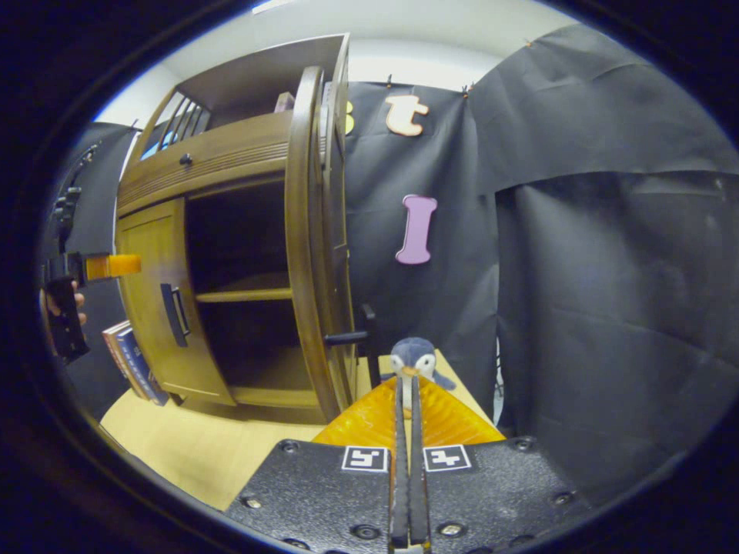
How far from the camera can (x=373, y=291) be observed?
1.043 meters

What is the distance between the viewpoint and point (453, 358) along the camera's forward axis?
3.650 feet

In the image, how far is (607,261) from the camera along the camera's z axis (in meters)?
0.374

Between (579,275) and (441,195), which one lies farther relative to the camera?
(441,195)

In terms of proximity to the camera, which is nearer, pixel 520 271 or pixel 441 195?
pixel 520 271

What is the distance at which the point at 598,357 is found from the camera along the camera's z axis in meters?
0.376

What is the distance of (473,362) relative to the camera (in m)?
1.072

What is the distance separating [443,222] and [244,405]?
107.1 cm

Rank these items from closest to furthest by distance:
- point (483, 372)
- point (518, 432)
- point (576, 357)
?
point (576, 357) → point (518, 432) → point (483, 372)

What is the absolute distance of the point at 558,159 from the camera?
449 millimetres

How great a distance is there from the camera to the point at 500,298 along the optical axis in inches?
36.91

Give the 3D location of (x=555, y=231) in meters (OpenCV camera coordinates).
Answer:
(0.502, -0.147, 0.524)

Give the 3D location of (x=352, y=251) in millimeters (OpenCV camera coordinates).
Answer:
(-72, -119, 998)

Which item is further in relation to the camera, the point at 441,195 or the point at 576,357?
the point at 441,195

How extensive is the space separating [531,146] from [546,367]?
30.86 inches

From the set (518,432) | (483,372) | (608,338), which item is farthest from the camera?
(483,372)

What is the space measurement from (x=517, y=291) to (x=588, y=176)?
0.545m

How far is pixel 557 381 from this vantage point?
1.616 ft

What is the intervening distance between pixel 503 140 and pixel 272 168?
2.690 feet

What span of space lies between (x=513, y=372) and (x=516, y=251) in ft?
1.854

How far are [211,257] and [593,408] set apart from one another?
1264 mm

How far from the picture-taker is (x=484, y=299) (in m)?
1.032

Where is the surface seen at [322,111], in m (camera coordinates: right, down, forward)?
(-0.098, -0.337, 0.347)
